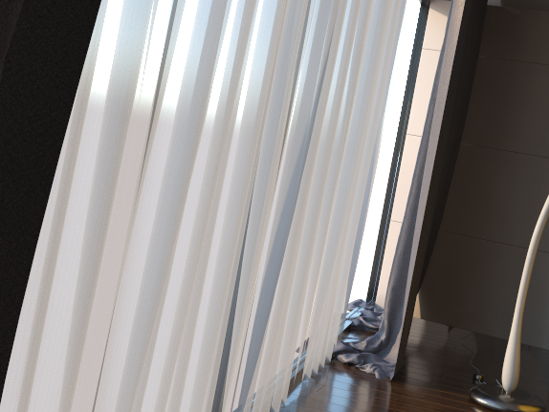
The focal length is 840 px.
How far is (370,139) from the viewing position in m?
4.56

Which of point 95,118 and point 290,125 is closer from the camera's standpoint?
point 95,118

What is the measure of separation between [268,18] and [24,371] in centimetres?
124

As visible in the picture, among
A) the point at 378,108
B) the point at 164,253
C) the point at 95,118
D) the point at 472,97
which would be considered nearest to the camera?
the point at 95,118

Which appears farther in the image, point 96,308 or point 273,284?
point 273,284

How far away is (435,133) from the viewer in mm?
4442

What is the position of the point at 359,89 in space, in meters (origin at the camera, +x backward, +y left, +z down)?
(-4.08, -0.40, -0.57)

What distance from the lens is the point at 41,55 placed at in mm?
1132

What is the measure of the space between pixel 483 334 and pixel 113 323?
474 centimetres

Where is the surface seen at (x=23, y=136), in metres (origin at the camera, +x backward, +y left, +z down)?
(-1.13, 0.31, -0.09)

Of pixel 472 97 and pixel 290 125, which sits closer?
pixel 290 125

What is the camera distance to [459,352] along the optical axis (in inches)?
215

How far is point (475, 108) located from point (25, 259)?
5.54m

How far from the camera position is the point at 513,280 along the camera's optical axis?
6141 millimetres

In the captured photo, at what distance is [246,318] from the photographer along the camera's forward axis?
115 inches

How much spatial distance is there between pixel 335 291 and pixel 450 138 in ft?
4.69

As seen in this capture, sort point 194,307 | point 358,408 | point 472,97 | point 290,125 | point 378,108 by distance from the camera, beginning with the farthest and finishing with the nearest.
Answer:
1. point 472,97
2. point 378,108
3. point 358,408
4. point 290,125
5. point 194,307

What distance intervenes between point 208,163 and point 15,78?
1092 mm

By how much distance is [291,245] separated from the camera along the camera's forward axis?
3269 mm

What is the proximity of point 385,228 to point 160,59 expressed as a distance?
16.7 ft

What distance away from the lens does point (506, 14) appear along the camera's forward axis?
6212 mm

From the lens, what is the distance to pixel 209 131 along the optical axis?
2197 millimetres

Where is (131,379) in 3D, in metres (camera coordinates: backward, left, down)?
(-1.99, 0.30, 0.38)
